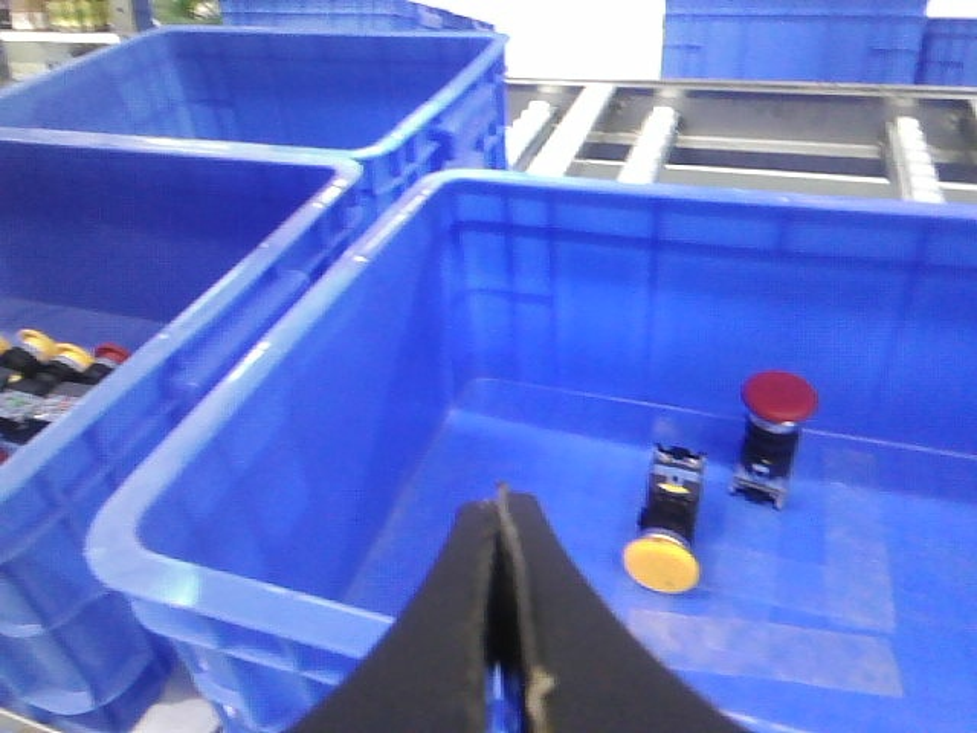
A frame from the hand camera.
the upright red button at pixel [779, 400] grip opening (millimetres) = 39
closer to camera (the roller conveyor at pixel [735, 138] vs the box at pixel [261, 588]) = box
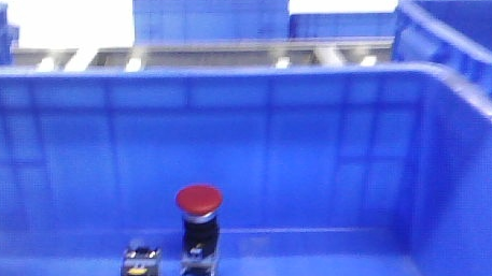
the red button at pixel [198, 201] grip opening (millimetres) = 38
